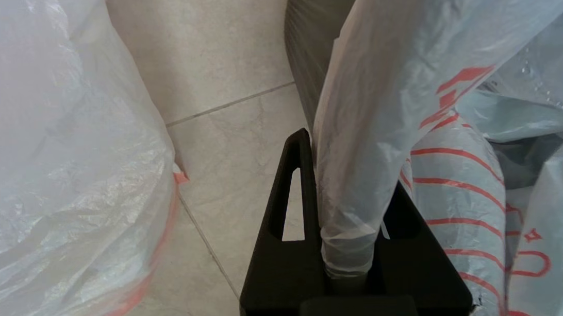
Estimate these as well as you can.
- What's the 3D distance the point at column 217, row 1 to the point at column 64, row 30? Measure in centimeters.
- About 16 centimetres.
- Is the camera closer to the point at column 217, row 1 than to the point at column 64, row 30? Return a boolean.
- False
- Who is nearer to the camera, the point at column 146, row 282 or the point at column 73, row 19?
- The point at column 73, row 19.
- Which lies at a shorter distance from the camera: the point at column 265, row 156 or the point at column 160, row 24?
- The point at column 160, row 24.
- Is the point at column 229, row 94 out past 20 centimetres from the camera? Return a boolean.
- True
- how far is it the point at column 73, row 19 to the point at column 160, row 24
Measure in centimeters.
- About 13 centimetres.
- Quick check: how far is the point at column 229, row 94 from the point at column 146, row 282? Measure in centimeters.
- About 19 centimetres.
